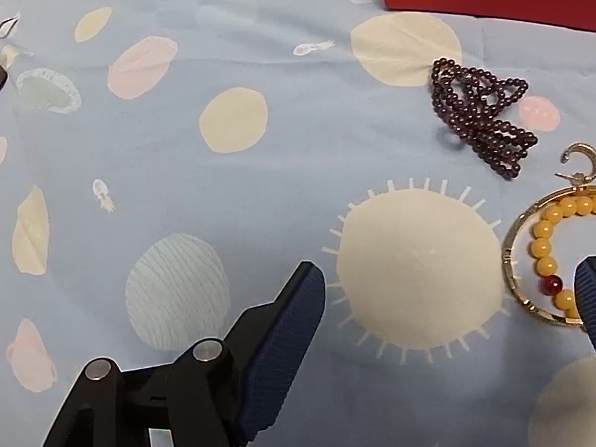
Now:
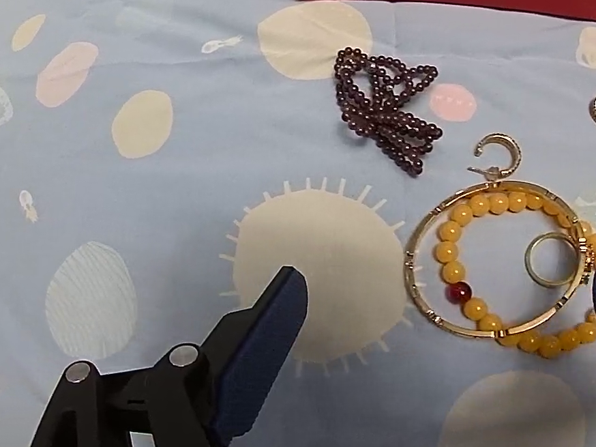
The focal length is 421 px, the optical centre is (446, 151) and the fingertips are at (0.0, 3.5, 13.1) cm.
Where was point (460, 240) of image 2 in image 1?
[552, 237]
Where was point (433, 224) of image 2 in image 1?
[527, 223]
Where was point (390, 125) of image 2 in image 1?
[489, 132]
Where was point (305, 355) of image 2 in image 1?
[409, 342]
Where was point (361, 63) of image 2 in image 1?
[457, 73]
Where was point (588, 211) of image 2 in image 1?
out of view
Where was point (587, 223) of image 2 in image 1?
out of view
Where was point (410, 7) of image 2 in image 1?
[494, 23]
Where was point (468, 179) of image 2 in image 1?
[556, 183]
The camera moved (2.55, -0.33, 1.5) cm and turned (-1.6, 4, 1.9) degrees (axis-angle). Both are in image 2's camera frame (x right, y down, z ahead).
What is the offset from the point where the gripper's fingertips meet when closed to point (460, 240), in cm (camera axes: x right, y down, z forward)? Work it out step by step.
Same point in image 1: (552, 237)
Lens distortion: too large to triangulate
Depth by eye ≈ 14.5 cm
Right of the camera = (x − centre x) × depth / focal length = (460 − 446) × 14.5 / 421 = 0.5 cm
Down from the camera = (y − centre y) × depth / focal length = (240 − 151) × 14.5 / 421 = 3.1 cm
Offset = (right, down, depth) − fingertips = (0.5, 3.1, 14.5) − (0.0, 3.5, 13.1) = (0.5, -0.4, 1.4) cm
Between the fingers? maybe
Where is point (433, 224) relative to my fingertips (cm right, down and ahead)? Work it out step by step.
Same point in image 1: (527, 223)
Lens distortion: small
With the camera's turn undone = (527, 223) rotated by (1.6, -4, -1.9) degrees = (499, 208)
Disparity in x = 499 − 433 = 66 px
Pixels from centre = 499 − 446 = 53 px
Depth = (focal length × move right − pixels from centre × move ahead) / disparity = (421 × 2.55 − 53 × 1.5) / 66 = (1073.55 − 79.5) / 66 = 994.05 / 66 = 15.1 cm
Right of the camera = (x − centre x) × depth / focal length = (433 − 446) × 15.1 / 421 = -0.5 cm
Down from the camera = (y − centre y) × depth / focal length = (224 − 151) × 15.1 / 421 = 2.6 cm
Offset = (right, down, depth) − fingertips = (-0.5, 2.6, 15.1) − (0.0, 3.5, 13.1) = (-0.5, -0.9, 2.0) cm
Between the fingers? no
